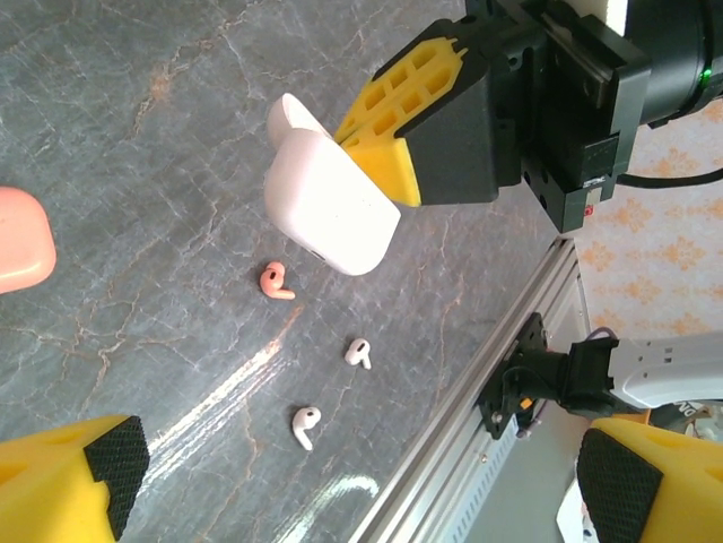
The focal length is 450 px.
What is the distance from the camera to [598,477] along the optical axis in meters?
0.08

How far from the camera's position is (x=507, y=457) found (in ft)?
1.94

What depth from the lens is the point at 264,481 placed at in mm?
306

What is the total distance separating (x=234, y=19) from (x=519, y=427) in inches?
23.18

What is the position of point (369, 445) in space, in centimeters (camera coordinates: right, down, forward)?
(1.2, 15.0, 38.7)

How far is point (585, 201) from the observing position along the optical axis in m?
0.16

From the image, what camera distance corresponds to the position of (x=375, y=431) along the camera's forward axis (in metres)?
0.39

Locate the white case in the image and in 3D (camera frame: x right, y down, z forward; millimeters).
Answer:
(329, 204), at (-9, -22, 142)

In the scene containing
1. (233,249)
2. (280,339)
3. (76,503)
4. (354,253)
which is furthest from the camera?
(280,339)

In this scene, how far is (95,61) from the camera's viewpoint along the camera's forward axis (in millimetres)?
229

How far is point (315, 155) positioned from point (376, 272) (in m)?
0.26

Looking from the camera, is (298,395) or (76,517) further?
(298,395)

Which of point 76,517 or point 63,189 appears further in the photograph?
point 63,189

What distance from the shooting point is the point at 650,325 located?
2.581ft

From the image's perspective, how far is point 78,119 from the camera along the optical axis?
22.3cm

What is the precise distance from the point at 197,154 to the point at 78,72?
7.1 cm

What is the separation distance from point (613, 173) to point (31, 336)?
0.26 meters

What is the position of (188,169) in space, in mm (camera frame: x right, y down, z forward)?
(-101, -62, 266)
